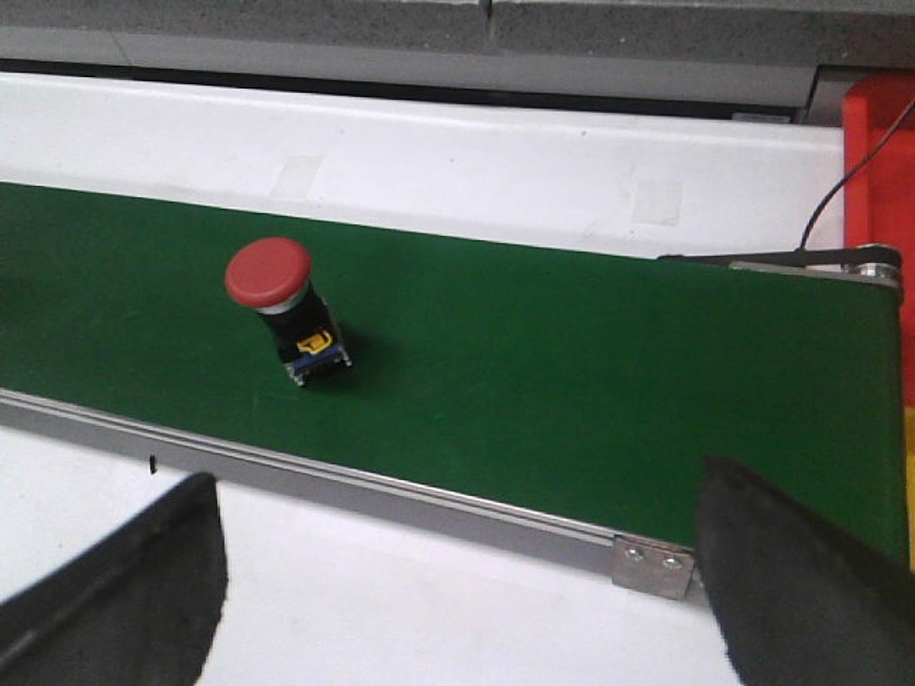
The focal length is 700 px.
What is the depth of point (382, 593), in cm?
36.4
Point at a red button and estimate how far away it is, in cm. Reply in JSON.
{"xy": [272, 267], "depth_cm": 30.1}
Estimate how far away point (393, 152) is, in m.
0.550
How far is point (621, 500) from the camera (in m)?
0.297
